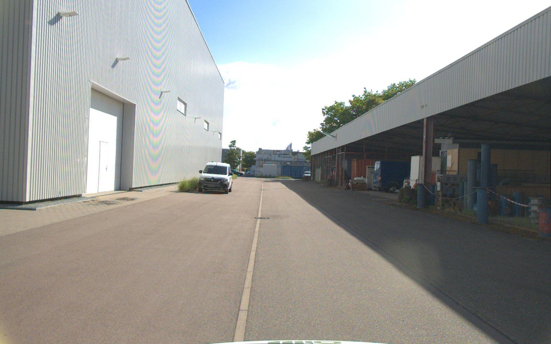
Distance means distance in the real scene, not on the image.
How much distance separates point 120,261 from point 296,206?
42.9 ft

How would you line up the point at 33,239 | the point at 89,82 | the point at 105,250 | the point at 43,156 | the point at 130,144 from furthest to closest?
1. the point at 130,144
2. the point at 89,82
3. the point at 43,156
4. the point at 33,239
5. the point at 105,250

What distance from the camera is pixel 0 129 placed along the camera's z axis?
1356cm

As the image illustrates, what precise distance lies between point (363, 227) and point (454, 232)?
7.67 ft

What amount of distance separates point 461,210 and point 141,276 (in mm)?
14335

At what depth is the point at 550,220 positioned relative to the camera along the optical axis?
13161 mm

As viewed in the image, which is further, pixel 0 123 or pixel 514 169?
pixel 514 169

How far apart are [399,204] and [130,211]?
1178 centimetres

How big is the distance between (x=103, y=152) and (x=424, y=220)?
14868 mm

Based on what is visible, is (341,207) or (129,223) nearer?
(129,223)

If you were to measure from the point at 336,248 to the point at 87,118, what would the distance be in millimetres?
12799

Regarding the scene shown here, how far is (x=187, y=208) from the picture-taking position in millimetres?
16976

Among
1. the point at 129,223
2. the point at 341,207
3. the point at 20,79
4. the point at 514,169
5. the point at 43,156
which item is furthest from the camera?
the point at 514,169

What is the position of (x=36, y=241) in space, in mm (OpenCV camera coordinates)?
(-4408, 1246, 8402)

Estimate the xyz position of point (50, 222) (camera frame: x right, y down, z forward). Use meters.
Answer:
(-5.47, 1.20, 11.05)

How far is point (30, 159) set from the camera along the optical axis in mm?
13704

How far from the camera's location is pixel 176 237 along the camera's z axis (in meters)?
9.93

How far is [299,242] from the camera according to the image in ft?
32.8

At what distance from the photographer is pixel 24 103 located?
13580 mm

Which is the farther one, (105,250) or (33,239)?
(33,239)

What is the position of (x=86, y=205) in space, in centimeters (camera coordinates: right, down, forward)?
(-638, 114, 1529)

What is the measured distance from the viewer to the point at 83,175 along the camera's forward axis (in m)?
17.8

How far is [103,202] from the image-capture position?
56.3 feet
